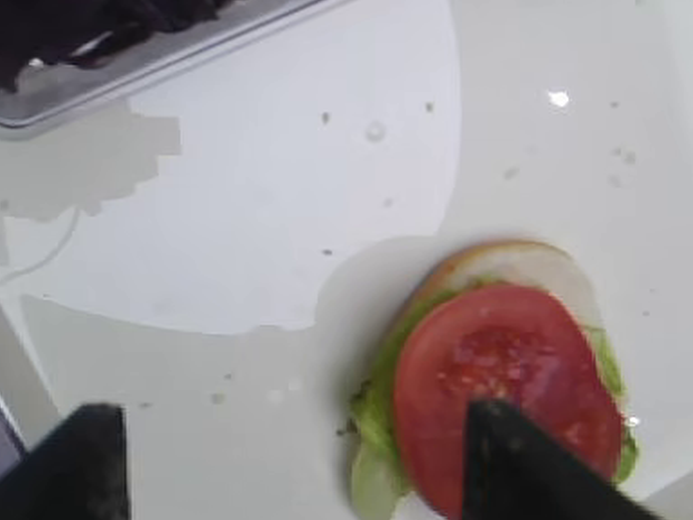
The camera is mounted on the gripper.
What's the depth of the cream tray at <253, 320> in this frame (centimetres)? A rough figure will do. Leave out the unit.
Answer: 26
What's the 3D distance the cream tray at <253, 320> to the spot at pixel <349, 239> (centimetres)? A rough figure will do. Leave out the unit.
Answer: 4
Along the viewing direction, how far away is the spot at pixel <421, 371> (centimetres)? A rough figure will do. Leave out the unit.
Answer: 25
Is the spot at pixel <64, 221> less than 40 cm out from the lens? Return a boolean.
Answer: true
